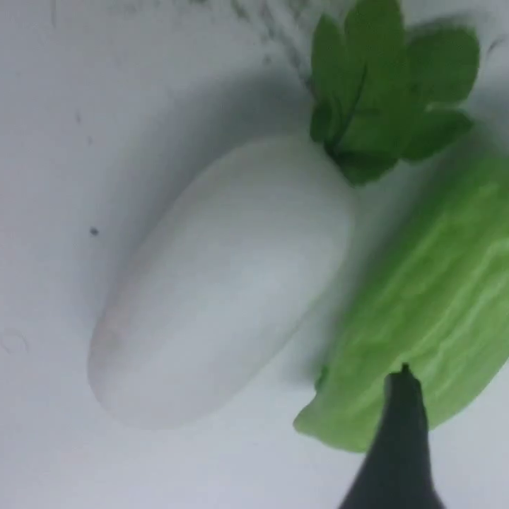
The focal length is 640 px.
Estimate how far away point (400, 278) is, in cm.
19.8
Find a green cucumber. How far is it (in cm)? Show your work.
Pixel: (459, 294)
Opposite edges: (379, 265), (507, 359)
Apparent size = √((507 − 379)² + (359 − 265)²) = 159 px
True size ≈ 5.0 cm
Distance from the camera = focal length × true size / apparent size = 640 × 5.0 / 159 = 20.1 cm
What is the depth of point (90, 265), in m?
0.249
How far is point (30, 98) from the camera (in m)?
0.232
